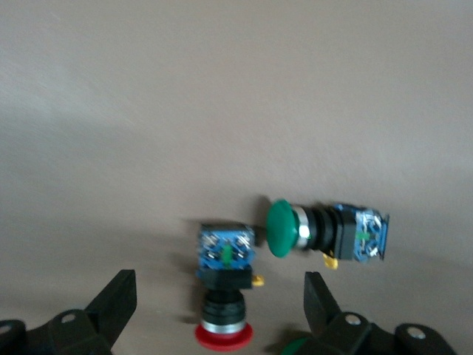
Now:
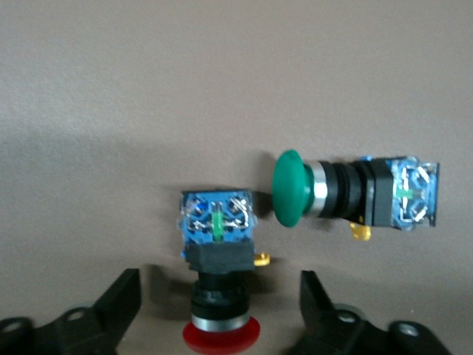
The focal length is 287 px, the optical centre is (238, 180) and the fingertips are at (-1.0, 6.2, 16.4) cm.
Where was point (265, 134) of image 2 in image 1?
[262, 182]
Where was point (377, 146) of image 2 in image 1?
[345, 197]
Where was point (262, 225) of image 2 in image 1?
[258, 252]
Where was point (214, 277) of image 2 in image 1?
[222, 293]
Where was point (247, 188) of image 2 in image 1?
[248, 224]
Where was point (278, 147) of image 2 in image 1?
[273, 193]
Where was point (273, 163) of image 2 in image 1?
[268, 205]
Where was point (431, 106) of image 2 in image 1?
[387, 168]
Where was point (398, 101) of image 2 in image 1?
[364, 163]
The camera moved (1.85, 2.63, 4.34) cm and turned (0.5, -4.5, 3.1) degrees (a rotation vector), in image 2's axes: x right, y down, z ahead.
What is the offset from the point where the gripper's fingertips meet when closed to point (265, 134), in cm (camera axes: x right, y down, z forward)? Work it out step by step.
Same point in image 1: (262, 182)
Lens distortion: small
With the camera's turn undone = (262, 182) rotated by (-0.5, 4.5, -3.1) degrees = (285, 183)
Disparity in y = 183 - 134 = 49 px
Pixels from centre = 183 - 180 = 3 px
Depth = (focal length × move down - pixels from centre × move ahead) / disparity = (287 × 2.63 - 3 × 4.34) / 49 = (754.81 - 13.02) / 49 = 741.79 / 49 = 15.1 cm
Right of the camera = (x - centre x) × depth / focal length = (265 - 238) × 15.1 / 287 = 1.4 cm
Down from the camera = (y - centre y) × depth / focal length = (134 - 180) × 15.1 / 287 = -2.4 cm
Offset = (right, down, depth) - fingertips = (1.4, -2.4, 15.1) - (-1.0, 6.2, 16.4) = (2.4, -8.6, -1.3) cm
Between the fingers? no
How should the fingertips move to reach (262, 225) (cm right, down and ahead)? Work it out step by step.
Same point in image 1: (258, 252)
Lens distortion: small
With the camera's turn undone = (258, 252) rotated by (-0.5, 4.5, -3.1) degrees = (285, 254)
Disparity in y = 254 - 225 = 29 px
Pixels from centre = 254 - 180 = 74 px
Depth = (focal length × move down - pixels from centre × move ahead) / disparity = (287 × 2.63 - 74 × 4.34) / 29 = (754.81 - 321.16) / 29 = 433.65 / 29 = 15.0 cm
Right of the camera = (x - centre x) × depth / focal length = (262 - 238) × 15.0 / 287 = 1.3 cm
Down from the camera = (y - centre y) × depth / focal length = (225 - 180) × 15.0 / 287 = 2.4 cm
Offset = (right, down, depth) - fingertips = (1.3, 2.4, 15.0) - (-1.0, 6.2, 16.4) = (2.3, -3.8, -1.4) cm
Between the fingers? no
